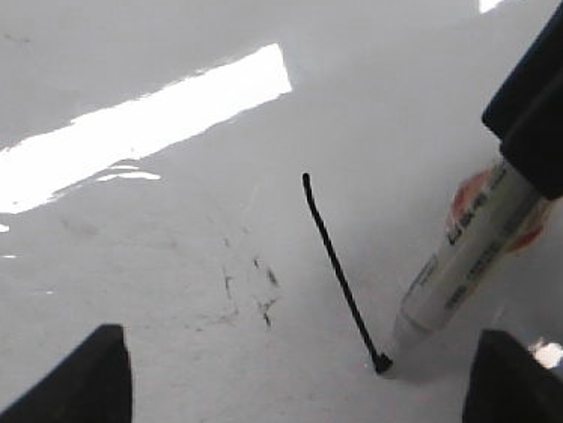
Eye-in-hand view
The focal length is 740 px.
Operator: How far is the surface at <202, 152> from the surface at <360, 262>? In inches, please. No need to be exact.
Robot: 3
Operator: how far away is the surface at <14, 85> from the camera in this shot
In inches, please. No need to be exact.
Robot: 10
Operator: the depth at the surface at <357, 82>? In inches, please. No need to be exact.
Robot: 11
